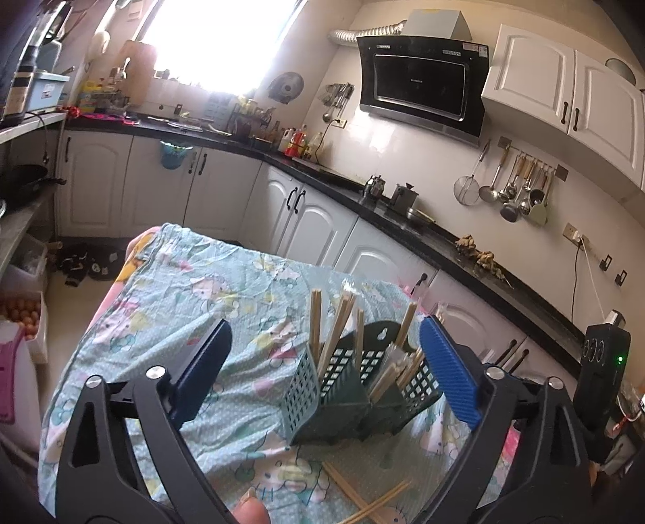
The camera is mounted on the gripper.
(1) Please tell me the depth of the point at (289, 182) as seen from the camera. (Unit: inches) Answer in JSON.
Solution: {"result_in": 50.6}
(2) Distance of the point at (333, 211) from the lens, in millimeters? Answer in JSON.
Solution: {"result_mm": 1086}
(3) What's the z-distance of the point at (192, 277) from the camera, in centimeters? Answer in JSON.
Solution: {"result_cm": 43.0}
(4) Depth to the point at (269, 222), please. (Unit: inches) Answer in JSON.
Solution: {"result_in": 55.9}
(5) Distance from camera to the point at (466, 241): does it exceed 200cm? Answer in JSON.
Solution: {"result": false}
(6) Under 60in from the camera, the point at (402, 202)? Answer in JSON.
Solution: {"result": true}
